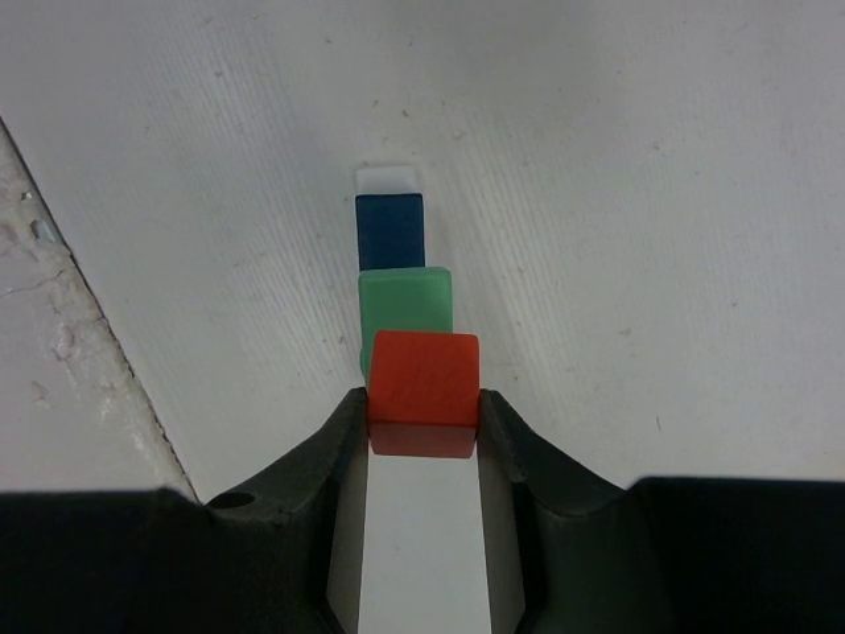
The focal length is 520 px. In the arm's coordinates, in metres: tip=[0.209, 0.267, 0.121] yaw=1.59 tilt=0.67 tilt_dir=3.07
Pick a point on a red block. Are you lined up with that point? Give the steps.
Red block: at (424, 390)
Where the gripper would land, going straight down: (428, 387)
Offset right in the picture ≈ -0.002 m
Offset up in the picture ≈ 0.002 m
Picture right, in the arm's axes = (cos(yaw), sin(yaw)) = (cos(1.59), sin(1.59)) = (-0.019, 1.000)
Picture up, in the arm's axes = (-sin(yaw), cos(yaw)) = (-1.000, -0.019)
Move = offset right × picture right + offset up × picture up = -0.002 × (-0.019, 1.000) + 0.002 × (-1.000, -0.019) = (-0.002, -0.002) m
Target = tip + move = (0.209, 0.267) + (-0.002, -0.002) = (0.207, 0.265) m
Length of the move = √((-0.002)² + (-0.002)²) = 0.003 m
Lined up (within 0.02 m)? 0.003 < 0.02, so yes
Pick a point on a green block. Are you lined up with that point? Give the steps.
Green block: at (400, 297)
Where the gripper would land, going straight down: (428, 387)
Offset right in the picture ≈ -0.008 m
Offset up in the picture ≈ 0.023 m
Picture right, in the arm's axes = (cos(yaw), sin(yaw)) = (cos(1.59), sin(1.59)) = (-0.019, 1.000)
Picture up, in the arm's axes = (-sin(yaw), cos(yaw)) = (-1.000, -0.019)
Move = offset right × picture right + offset up × picture up = -0.008 × (-0.019, 1.000) + 0.023 × (-1.000, -0.019) = (-0.023, -0.008) m
Target = tip + move = (0.209, 0.267) + (-0.023, -0.008) = (0.186, 0.259) m
Length of the move = √((-0.023)² + (-0.008)²) = 0.024 m
Lined up (within 0.02 m)? 0.024 ≥ 0.02, so no
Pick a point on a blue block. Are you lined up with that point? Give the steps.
Blue block: at (391, 234)
Where the gripper would land, going straight down: (428, 387)
Offset right in the picture ≈ -0.011 m
Offset up in the picture ≈ 0.039 m
Picture right, in the arm's axes = (cos(yaw), sin(yaw)) = (cos(1.59), sin(1.59)) = (-0.019, 1.000)
Picture up, in the arm's axes = (-sin(yaw), cos(yaw)) = (-1.000, -0.019)
Move = offset right × picture right + offset up × picture up = -0.011 × (-0.019, 1.000) + 0.039 × (-1.000, -0.019) = (-0.039, -0.012) m
Target = tip + move = (0.209, 0.267) + (-0.039, -0.012) = (0.170, 0.255) m
Length of the move = √((-0.039)² + (-0.012)²) = 0.041 m
Lined up (within 0.02 m)? 0.041 ≥ 0.02, so no
